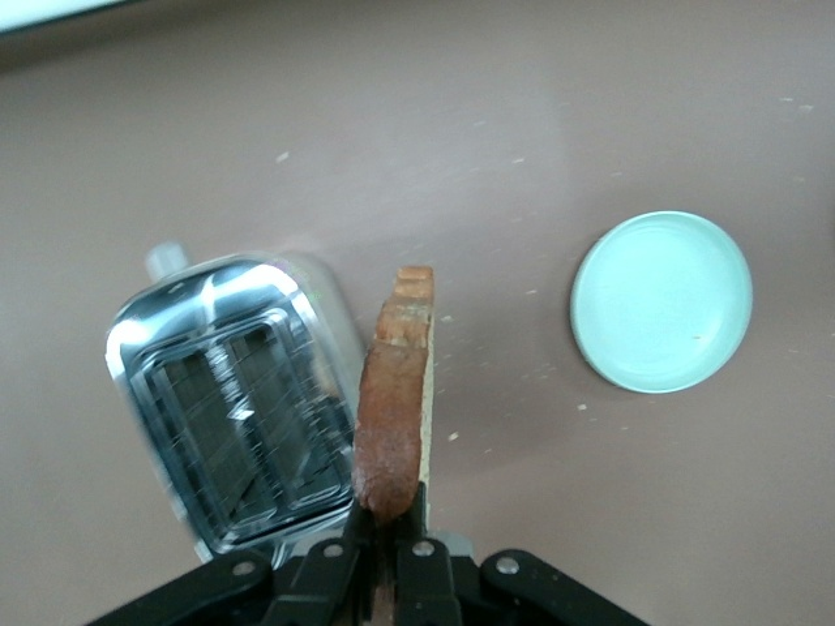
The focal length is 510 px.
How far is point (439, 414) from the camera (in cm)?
56.9
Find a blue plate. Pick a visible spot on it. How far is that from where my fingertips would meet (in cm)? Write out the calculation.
Where the fingertips would meet: pixel (390, 509), depth ≈ 16.4 cm
Blue plate: pixel (662, 296), depth ≈ 56.2 cm
Ahead = object depth − fingertip depth = 56.2 − 16.4 = 39.8 cm
Right of the fingertips ≈ 27.8 cm
Down from the fingertips ≈ -8.7 cm
Distance = √(ahead² + right² + down²) = √(39.8² + 27.8² + (-8.7)²) = 49.3 cm
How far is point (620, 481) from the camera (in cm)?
59.2
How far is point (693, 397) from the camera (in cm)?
58.5
